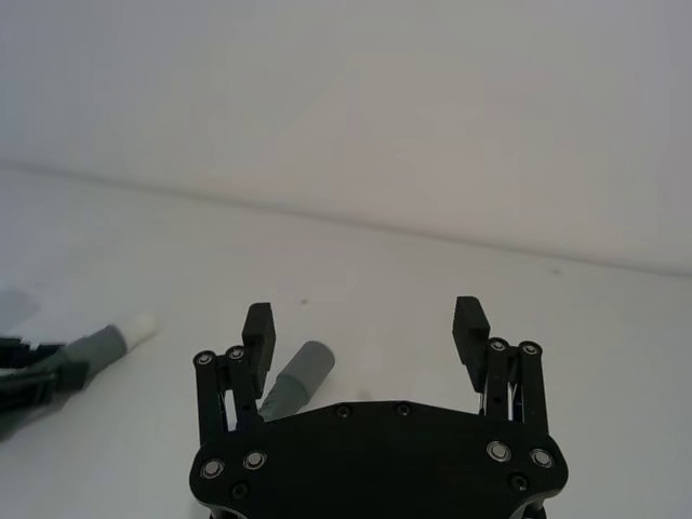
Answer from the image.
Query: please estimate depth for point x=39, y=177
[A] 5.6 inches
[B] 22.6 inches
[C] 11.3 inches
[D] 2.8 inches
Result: B
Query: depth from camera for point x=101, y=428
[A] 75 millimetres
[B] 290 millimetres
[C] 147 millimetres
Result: B
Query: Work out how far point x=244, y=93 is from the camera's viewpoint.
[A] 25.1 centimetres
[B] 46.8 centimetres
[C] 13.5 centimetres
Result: B
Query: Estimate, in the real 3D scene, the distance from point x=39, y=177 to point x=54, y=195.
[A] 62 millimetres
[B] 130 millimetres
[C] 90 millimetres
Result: A
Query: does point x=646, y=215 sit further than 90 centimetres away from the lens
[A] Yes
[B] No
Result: B
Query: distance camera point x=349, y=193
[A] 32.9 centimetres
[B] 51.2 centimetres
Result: B
